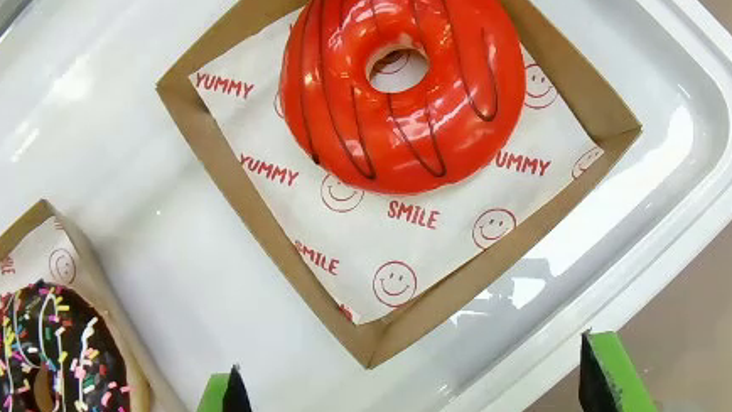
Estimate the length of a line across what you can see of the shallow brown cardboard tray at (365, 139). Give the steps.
Real size: about 13.6 cm
Opposite edges: (253, 236), (528, 1)
Apparent size = sqrt((528 - 253)^2 + (236 - 1)^2) = 362 px
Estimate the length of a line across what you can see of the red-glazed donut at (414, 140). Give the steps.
Real size: about 9.0 cm
Opposite edges: (280, 78), (523, 78)
Apparent size = 523 - 280 = 243 px
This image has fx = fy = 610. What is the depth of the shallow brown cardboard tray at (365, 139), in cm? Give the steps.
Distance from the camera = focal length * real size / apparent size = 610 * 13.6 / 362 = 22.9 cm
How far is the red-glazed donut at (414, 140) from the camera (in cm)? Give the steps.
Distance from the camera = focal length * real size / apparent size = 610 * 9.0 / 243 = 22.6 cm
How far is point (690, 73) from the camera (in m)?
0.219
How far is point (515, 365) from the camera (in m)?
0.209
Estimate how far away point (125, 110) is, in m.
0.274
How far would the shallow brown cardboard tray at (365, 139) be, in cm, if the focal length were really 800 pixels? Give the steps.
Distance from the camera = focal length * real size / apparent size = 800 * 13.6 / 362 = 30.1 cm
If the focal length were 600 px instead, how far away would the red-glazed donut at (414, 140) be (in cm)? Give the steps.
Distance from the camera = focal length * real size / apparent size = 600 * 9.0 / 243 = 22.2 cm
